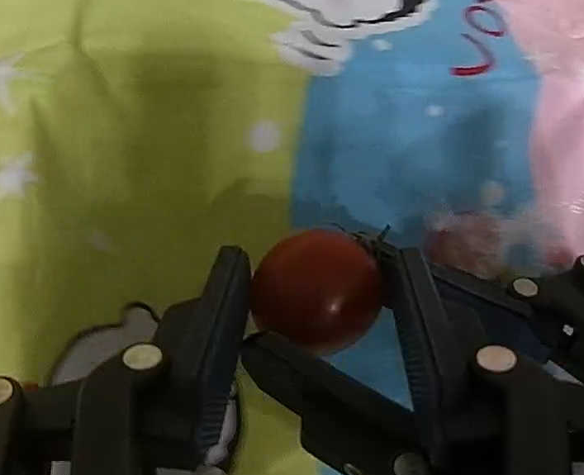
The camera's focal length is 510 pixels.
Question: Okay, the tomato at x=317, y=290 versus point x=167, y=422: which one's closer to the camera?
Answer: point x=167, y=422

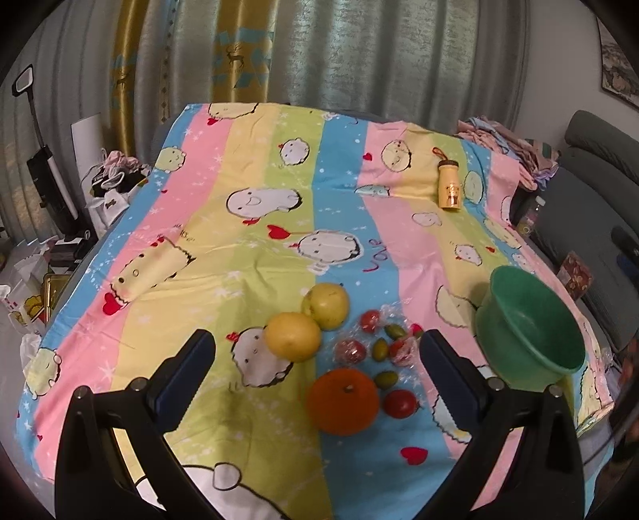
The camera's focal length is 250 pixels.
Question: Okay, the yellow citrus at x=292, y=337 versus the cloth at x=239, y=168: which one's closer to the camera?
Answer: yellow citrus

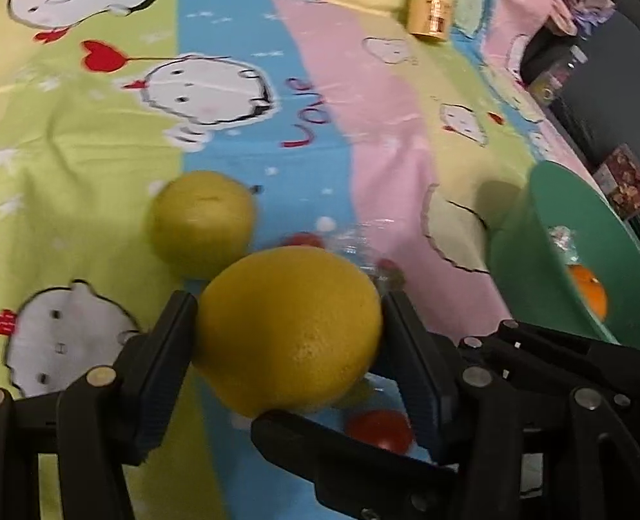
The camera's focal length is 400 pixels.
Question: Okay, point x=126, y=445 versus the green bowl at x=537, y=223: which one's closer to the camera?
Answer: point x=126, y=445

